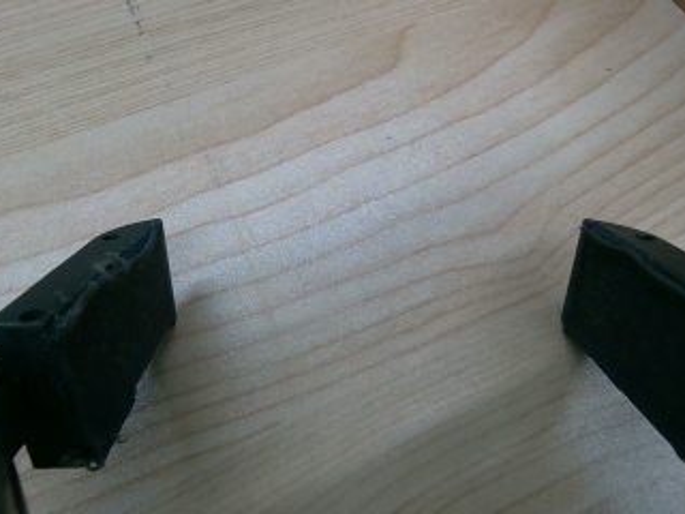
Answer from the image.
Is the spot at (x=217, y=73) set back farther from the camera than the spot at (x=46, y=489)?
yes

Find the depth of the spot at (x=133, y=219). (Unit: m) Roughly is fine.
0.11

What's the depth to the spot at (x=204, y=335)? (Unit: m) Roughly is fine.
0.10

How far into the scene is the spot at (x=422, y=206), counting from the camera? (Unit: m) Roughly is fine.
0.11

need distance the spot at (x=223, y=369) to the spot at (x=46, y=489)
(Unit: m) Roughly is fine.
0.04

Tell me the distance between the spot at (x=133, y=219) and the spot at (x=217, y=73). (Unit: m) Roughly is fine.
0.05

Kindly provide the distance between the spot at (x=422, y=206) and the spot at (x=204, y=335). (Unit: m) Roughly is fine.
0.06

Where along the depth axis is the spot at (x=223, y=369), counting from the camera? (Unit: m) Roughly is fine.
0.09

